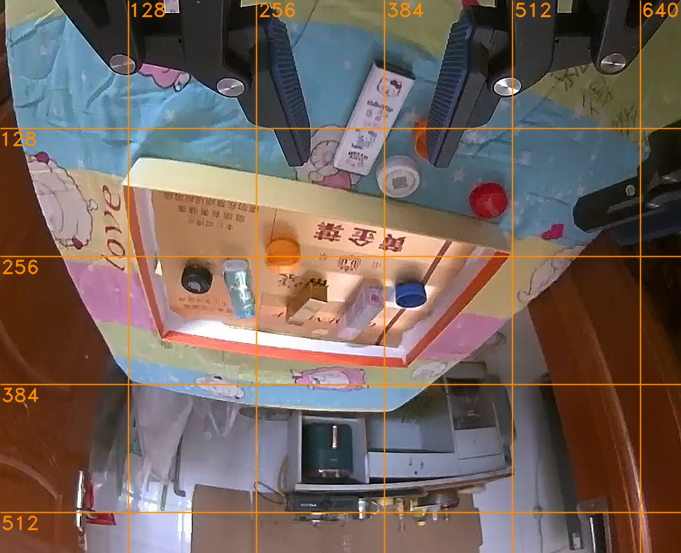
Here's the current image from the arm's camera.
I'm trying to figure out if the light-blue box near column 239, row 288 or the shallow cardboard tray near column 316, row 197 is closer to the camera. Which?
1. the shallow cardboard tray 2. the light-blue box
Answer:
1
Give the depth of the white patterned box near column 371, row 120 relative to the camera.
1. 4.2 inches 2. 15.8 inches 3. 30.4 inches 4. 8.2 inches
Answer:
4
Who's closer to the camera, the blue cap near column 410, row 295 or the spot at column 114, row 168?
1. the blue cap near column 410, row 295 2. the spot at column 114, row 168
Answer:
2
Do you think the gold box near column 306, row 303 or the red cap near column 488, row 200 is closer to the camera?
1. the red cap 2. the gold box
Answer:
1
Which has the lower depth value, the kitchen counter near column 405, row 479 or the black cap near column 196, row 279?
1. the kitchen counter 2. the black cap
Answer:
2
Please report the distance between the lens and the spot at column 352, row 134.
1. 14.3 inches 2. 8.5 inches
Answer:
2
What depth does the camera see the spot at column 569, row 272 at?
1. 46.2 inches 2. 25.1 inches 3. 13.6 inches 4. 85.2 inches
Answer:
3
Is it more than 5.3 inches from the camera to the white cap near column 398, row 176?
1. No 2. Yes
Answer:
2
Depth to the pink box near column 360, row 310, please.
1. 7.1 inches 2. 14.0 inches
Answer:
2
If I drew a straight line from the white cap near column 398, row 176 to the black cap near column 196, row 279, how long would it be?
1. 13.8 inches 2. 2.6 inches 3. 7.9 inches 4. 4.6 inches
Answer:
3
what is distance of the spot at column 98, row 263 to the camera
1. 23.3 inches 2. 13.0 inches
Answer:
2
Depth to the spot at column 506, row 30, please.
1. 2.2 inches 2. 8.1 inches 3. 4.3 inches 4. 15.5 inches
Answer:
1
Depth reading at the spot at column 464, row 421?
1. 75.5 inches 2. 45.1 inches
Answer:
1
